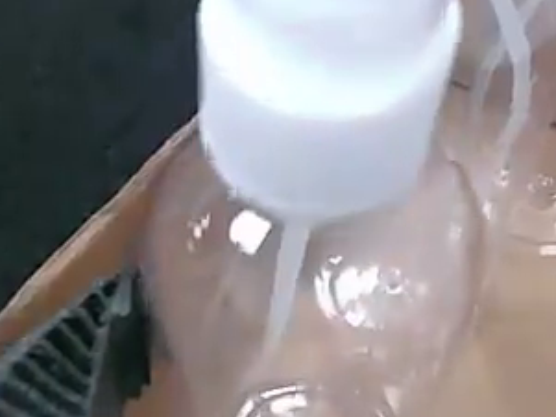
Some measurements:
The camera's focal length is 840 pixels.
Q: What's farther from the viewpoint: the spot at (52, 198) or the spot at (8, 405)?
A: It would be the spot at (52, 198).
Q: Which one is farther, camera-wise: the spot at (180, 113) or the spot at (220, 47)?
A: The spot at (180, 113) is further.
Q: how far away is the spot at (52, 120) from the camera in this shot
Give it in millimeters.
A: Maybe 232 mm.
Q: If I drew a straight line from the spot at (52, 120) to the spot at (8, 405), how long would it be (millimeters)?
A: Looks like 147 mm.
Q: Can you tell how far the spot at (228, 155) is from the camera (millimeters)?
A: About 97 mm.
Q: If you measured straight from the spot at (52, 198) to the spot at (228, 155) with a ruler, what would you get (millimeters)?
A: It comes to 130 mm.
